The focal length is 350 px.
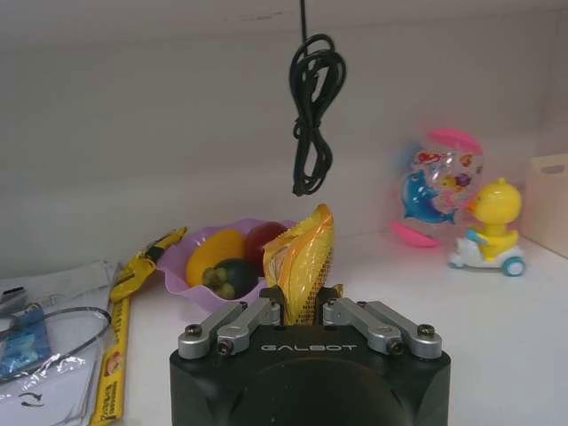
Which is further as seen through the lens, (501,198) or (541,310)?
(501,198)

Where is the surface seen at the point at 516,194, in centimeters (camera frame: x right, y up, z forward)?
(28.8, 2.6, 41.9)

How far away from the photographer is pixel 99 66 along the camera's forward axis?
18.03 inches

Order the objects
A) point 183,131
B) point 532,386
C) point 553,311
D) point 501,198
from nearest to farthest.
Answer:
point 532,386, point 553,311, point 501,198, point 183,131

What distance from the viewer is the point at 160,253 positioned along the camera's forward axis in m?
0.454

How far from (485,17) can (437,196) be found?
0.284 m

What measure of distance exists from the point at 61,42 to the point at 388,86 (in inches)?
17.42

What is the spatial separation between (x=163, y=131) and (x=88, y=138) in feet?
0.343

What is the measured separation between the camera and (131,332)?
0.400 meters

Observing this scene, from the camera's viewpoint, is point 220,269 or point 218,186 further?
point 218,186

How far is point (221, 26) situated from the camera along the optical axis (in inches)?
16.88

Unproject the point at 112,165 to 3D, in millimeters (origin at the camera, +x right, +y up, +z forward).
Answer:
(-244, 73, 504)

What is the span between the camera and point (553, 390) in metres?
0.286

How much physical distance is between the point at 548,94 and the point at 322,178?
48.8cm

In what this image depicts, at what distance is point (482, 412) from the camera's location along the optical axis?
27.3 cm

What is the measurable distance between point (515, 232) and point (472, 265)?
68 mm

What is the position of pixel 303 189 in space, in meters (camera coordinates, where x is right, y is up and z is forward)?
(0.022, 0.024, 0.322)

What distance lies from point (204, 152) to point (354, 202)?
0.255m

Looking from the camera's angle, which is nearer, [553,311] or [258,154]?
[553,311]

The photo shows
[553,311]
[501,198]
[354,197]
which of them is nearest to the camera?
[553,311]

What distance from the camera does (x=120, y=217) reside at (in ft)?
1.740

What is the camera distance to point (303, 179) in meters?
0.313

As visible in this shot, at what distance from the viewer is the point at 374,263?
1.657 ft
